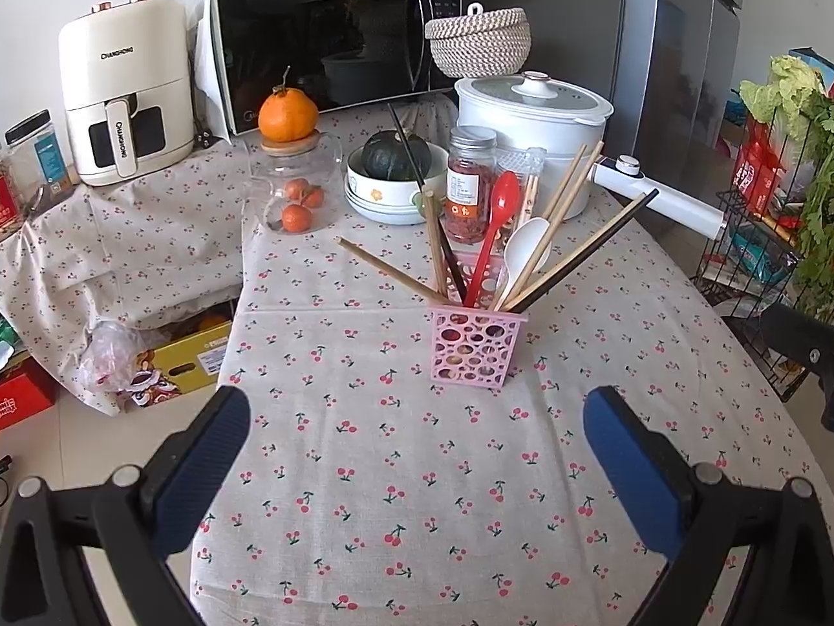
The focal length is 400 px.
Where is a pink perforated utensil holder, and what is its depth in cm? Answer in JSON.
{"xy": [473, 341], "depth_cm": 31.9}
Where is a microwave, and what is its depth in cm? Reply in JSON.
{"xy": [344, 26], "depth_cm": 54.1}
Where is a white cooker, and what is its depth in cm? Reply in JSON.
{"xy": [531, 111], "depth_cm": 44.0}
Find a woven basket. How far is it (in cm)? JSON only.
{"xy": [481, 44], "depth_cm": 50.2}
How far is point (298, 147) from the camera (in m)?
0.48
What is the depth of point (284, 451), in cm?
29.9
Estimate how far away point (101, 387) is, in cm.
47.7
